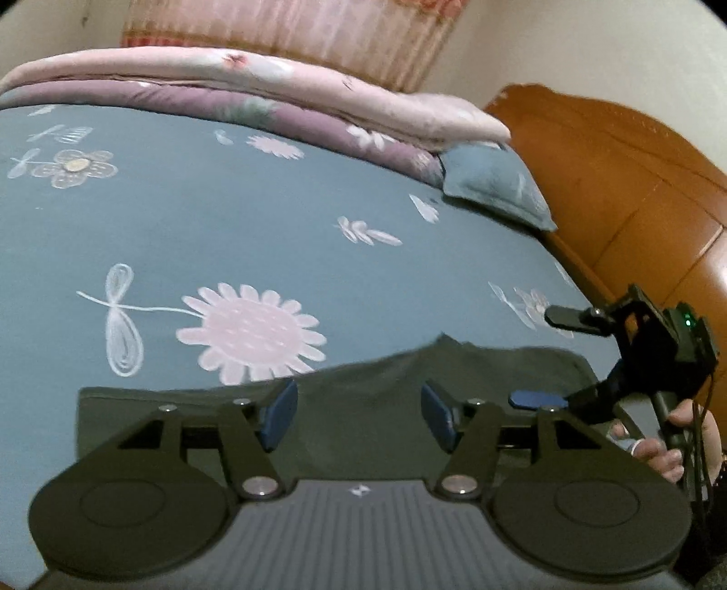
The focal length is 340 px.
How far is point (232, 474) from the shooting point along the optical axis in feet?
0.20

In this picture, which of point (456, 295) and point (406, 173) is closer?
point (456, 295)

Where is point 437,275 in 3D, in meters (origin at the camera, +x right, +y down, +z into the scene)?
(0.126, -0.051, 0.541)

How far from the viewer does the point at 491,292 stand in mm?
578

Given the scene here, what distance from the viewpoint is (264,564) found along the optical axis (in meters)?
0.04

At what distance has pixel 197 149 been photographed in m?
0.58

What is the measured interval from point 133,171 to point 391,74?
218.1 cm

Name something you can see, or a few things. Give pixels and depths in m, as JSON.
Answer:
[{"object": "blue flowered bed sheet", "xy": [227, 218], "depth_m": 0.438}, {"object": "blue pillow", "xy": [495, 186], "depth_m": 0.890}, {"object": "wooden headboard", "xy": [614, 182], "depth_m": 0.787}, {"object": "dark olive-green garment", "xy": [500, 368], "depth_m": 0.390}]

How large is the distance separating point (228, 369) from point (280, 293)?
0.12m

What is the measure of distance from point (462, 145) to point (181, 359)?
997 mm

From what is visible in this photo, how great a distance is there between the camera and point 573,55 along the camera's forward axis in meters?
1.06

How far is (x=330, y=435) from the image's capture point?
24.7cm

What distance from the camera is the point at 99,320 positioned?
0.24 m

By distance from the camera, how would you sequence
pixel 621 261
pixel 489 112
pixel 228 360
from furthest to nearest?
pixel 489 112 > pixel 621 261 > pixel 228 360

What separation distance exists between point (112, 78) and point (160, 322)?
0.94 metres

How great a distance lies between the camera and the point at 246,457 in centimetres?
6.9

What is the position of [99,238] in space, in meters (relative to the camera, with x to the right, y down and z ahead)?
(-0.306, -0.080, 0.307)

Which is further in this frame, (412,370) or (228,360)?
(412,370)
